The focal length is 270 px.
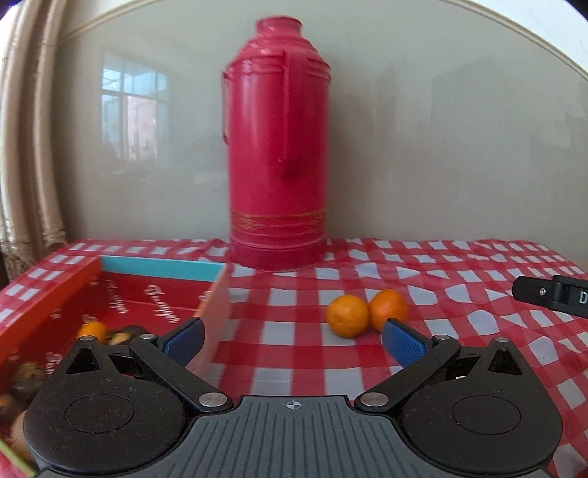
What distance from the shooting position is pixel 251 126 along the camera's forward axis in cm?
28.3

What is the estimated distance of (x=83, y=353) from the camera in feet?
0.232

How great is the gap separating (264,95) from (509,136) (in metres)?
0.478

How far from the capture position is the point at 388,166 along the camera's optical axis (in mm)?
425

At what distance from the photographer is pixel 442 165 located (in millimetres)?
418

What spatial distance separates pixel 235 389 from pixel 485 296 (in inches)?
11.16

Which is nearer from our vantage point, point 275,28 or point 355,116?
point 275,28

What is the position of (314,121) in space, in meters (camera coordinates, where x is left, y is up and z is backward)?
(-0.023, 0.150, -0.289)

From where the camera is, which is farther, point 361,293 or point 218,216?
point 218,216

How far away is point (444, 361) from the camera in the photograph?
74mm

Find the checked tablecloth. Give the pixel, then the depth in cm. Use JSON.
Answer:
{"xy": [459, 265], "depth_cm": 35.0}

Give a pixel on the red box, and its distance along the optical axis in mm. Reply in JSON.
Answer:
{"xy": [121, 294], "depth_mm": 257}

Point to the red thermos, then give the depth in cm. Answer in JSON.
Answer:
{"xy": [278, 147], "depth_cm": 28.5}

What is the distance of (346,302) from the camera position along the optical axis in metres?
0.221

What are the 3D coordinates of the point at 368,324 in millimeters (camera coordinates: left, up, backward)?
(-62, -59, -220)

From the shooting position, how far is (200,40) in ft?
1.144

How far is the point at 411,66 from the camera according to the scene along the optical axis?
356mm

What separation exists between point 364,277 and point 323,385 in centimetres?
16.9

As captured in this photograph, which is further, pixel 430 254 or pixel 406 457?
pixel 430 254

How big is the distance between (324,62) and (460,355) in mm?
333
